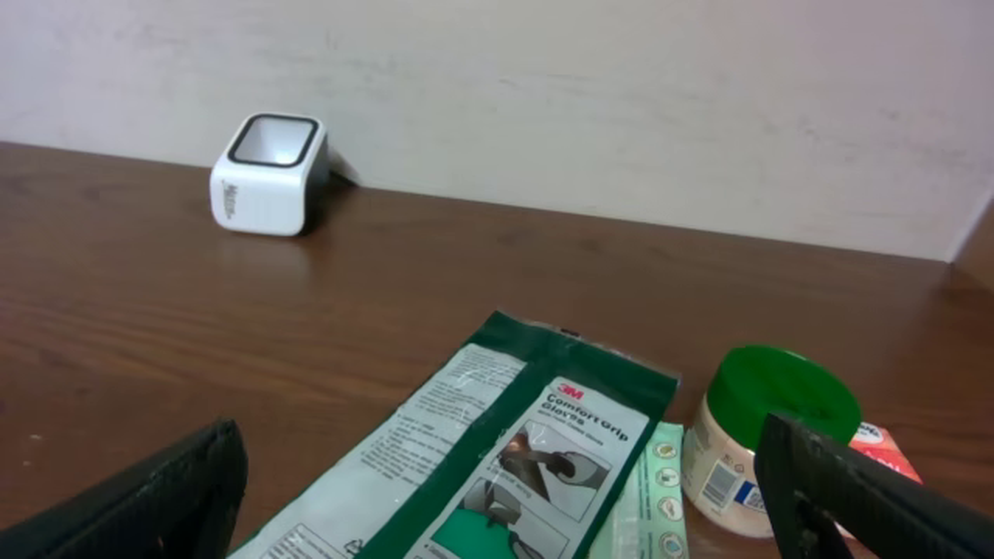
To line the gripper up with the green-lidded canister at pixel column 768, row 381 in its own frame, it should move 13.9 cm right and 8.2 cm down.
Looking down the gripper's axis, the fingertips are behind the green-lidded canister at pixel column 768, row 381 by 13.8 cm.
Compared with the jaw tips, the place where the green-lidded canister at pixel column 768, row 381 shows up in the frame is higher.
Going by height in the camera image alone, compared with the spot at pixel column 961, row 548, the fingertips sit higher.
